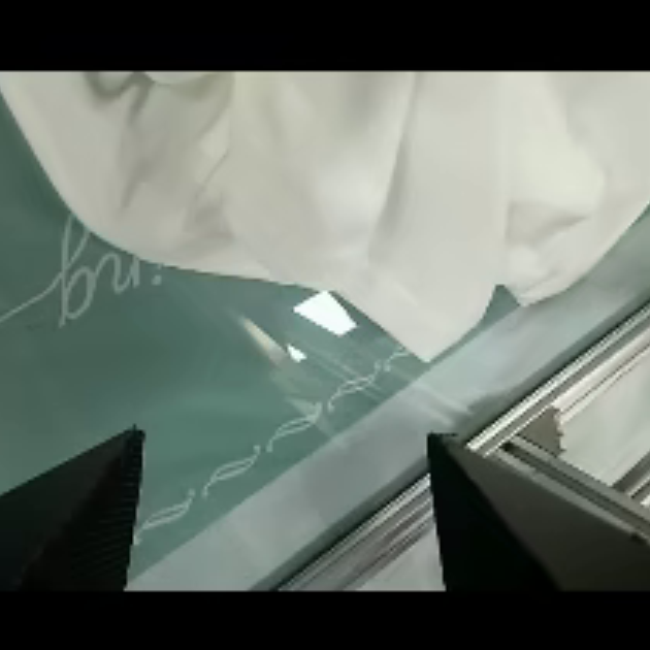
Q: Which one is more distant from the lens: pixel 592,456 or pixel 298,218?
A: Pixel 592,456.
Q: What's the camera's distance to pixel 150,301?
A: 28.2 centimetres.
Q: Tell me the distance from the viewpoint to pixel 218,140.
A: 28.1 centimetres.
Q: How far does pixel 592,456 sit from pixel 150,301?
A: 31.9 centimetres.
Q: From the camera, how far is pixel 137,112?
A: 26.2 centimetres.
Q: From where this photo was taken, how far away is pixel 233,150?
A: 28.6 centimetres.
